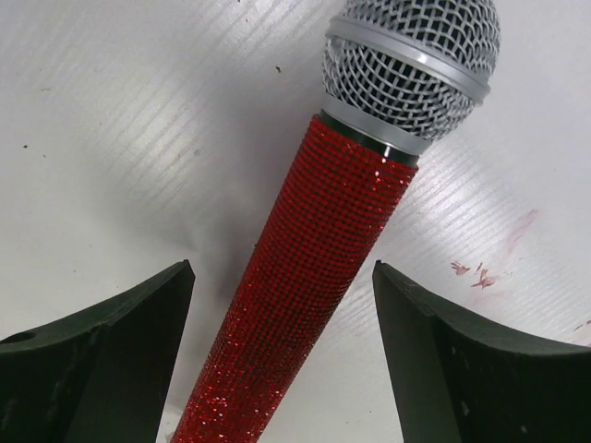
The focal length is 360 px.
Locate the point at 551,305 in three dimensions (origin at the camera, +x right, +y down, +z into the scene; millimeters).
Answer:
(130, 41, 183)

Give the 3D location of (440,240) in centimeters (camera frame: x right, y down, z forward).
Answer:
(6.6, 0.7, 16.6)

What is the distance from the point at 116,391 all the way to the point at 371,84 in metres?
0.101

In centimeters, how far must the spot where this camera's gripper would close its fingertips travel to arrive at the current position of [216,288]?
4.0

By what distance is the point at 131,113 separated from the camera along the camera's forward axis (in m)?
0.139

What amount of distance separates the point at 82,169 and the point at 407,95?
12.8 cm

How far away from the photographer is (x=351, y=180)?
0.104 m

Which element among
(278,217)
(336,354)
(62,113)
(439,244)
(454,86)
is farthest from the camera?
(336,354)

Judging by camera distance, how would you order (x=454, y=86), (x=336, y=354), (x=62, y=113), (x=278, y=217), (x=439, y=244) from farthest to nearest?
(x=336, y=354) > (x=439, y=244) > (x=62, y=113) > (x=278, y=217) > (x=454, y=86)

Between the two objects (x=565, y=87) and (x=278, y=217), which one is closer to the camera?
(x=278, y=217)

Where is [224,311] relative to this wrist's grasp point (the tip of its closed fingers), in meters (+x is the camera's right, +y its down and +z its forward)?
(-0.029, 0.023, 0.027)

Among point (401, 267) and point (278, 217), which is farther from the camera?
point (401, 267)

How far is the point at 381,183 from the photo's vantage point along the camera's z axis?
105mm

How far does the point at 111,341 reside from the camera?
8.5 cm

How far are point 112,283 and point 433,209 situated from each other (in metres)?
0.151

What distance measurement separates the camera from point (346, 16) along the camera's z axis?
95mm

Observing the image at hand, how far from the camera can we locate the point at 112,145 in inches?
5.64

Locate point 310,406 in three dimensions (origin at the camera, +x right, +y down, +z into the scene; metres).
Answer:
(0.007, 0.102, 0.204)

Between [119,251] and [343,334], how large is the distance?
11.4cm

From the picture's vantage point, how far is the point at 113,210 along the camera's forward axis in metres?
0.154

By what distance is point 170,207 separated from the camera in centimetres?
15.4

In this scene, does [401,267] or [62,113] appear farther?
[401,267]

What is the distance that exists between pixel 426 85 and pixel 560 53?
0.086 metres

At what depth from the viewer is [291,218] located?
0.113 metres

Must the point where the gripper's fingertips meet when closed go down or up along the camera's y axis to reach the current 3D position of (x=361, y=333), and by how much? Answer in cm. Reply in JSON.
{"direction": "down", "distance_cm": 3.6}

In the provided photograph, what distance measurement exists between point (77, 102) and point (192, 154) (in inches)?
1.83

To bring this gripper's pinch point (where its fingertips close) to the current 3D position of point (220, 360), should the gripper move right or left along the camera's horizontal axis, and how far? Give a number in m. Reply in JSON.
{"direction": "left", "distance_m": 0.023}
